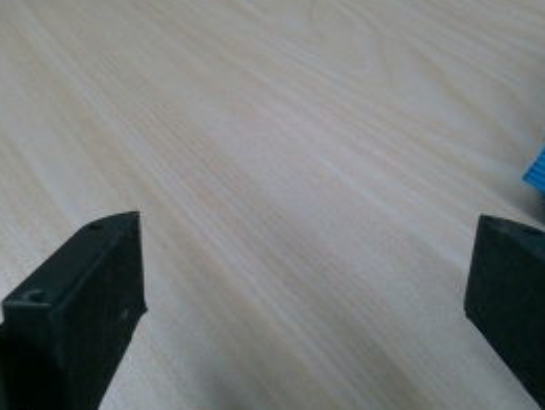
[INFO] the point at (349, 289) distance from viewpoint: 0.14 metres
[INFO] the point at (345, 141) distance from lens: 0.17 metres
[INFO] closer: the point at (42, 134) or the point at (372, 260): The point at (372, 260)
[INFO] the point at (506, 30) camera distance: 0.20 metres
